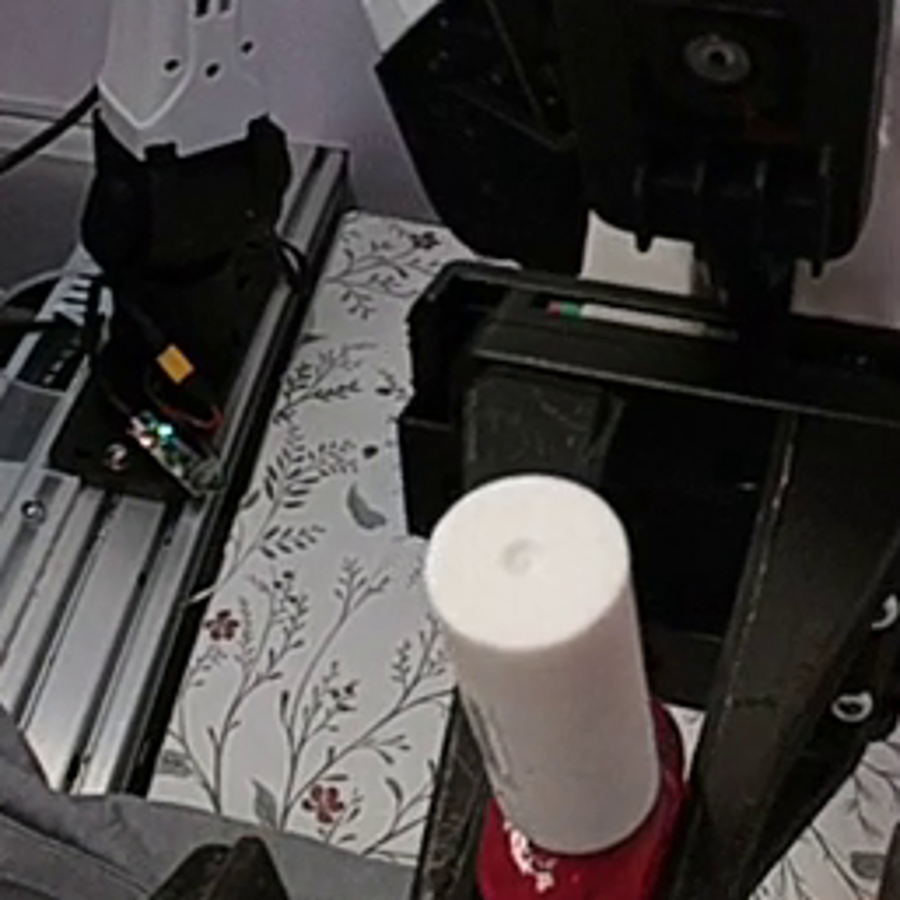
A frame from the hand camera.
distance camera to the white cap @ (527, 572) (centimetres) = 8.2
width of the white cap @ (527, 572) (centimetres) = 1.4
